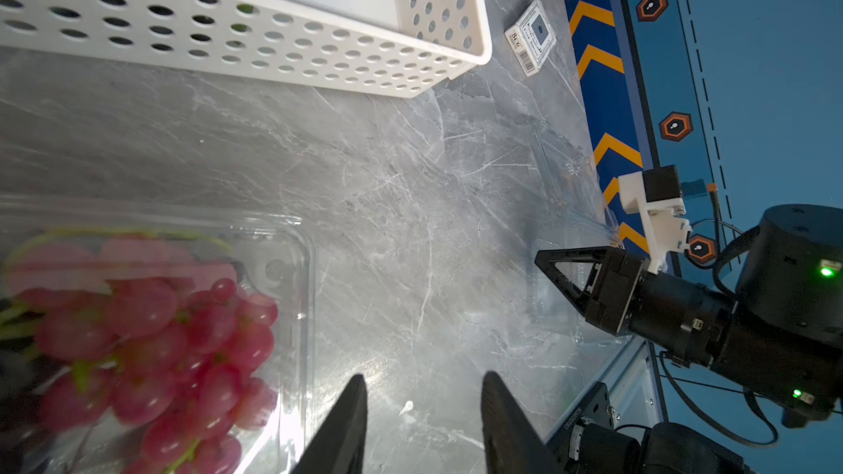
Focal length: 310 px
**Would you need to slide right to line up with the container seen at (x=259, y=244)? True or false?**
False.

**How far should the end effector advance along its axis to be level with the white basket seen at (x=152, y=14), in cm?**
8.4 cm.

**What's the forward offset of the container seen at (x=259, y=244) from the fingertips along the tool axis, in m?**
0.100 m.

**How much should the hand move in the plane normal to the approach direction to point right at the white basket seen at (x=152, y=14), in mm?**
Left: 111 mm, up: 99 mm.

